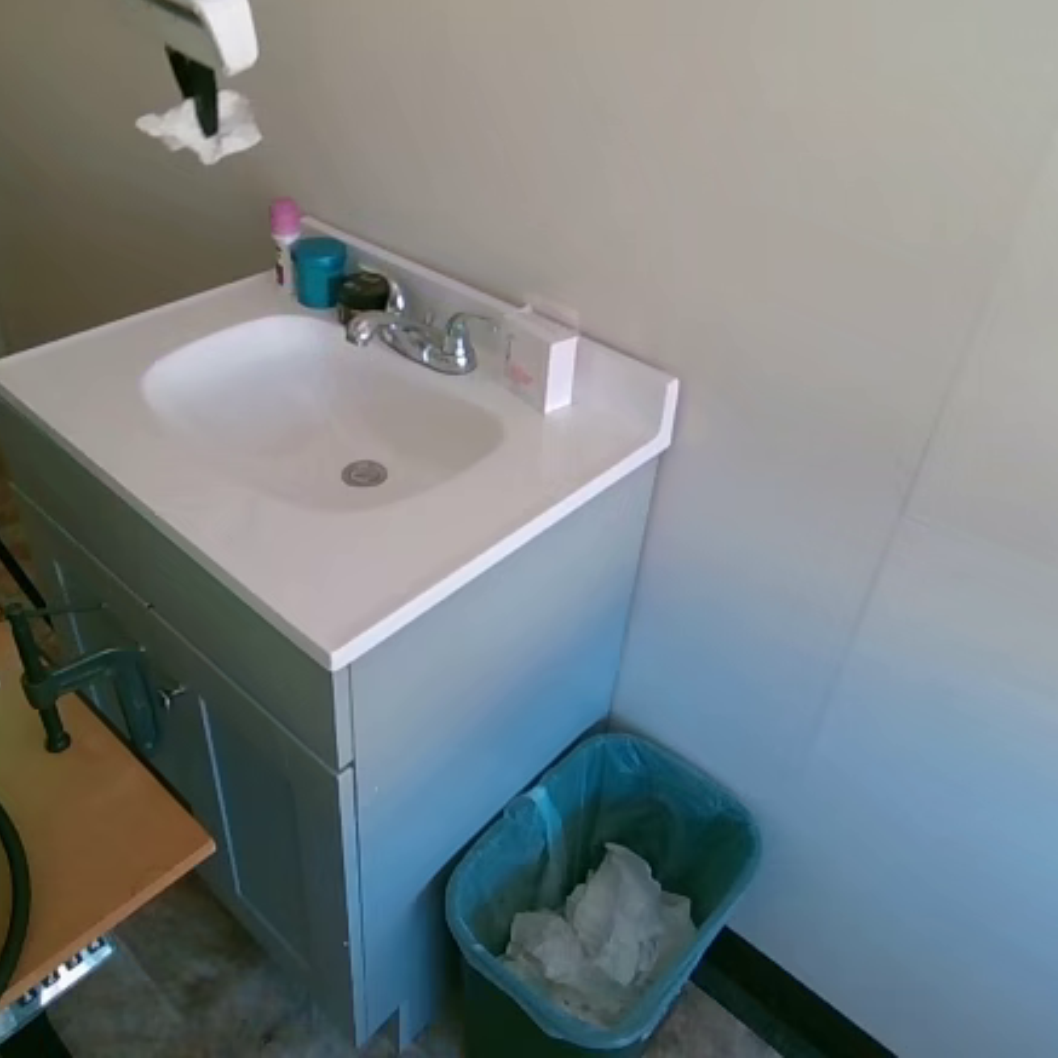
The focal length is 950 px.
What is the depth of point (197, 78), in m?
0.952
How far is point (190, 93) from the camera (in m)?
0.979
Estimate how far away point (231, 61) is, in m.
0.878
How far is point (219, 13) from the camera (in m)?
0.850
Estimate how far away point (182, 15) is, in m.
0.887
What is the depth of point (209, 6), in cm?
84.3
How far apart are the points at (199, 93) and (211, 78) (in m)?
0.019
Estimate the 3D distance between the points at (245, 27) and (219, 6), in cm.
3.1
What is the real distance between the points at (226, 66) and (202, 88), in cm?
9.4
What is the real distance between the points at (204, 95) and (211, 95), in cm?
0.9
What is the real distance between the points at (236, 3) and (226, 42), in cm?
3.4
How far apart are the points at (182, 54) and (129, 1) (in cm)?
7.6
